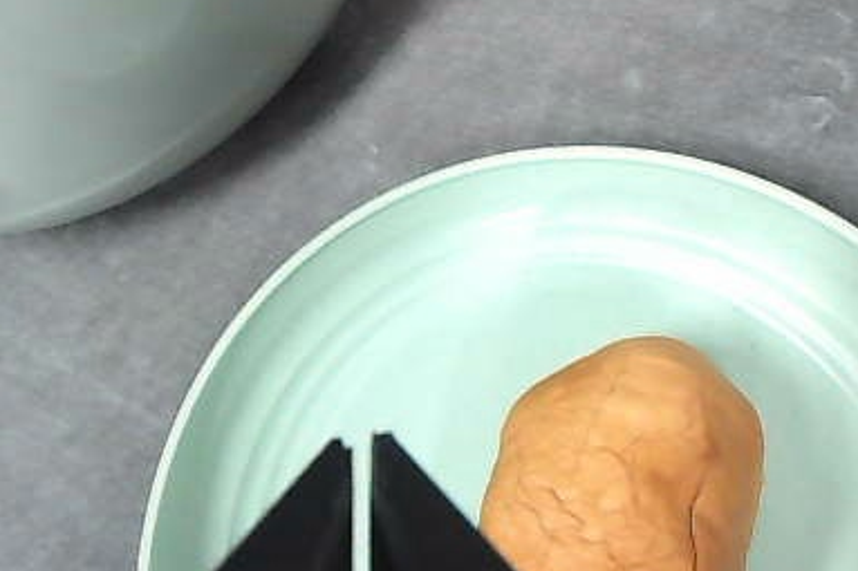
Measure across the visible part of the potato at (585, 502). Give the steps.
Physical span ≈ 4.9 cm
Edges: (492, 477), (747, 547)
Span in the image = √((747 − 492)² + (547 − 477)²) = 264 px
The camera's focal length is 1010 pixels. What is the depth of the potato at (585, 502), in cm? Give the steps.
Depth = focal length × physical span / span in the image = 1010 × 4.9 / 264 = 18.7 cm
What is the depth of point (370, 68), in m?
0.320
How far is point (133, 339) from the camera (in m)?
0.308
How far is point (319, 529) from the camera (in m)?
0.099
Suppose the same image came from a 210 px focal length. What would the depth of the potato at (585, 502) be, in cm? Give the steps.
Depth = focal length × physical span / span in the image = 210 × 4.9 / 264 = 3.9 cm
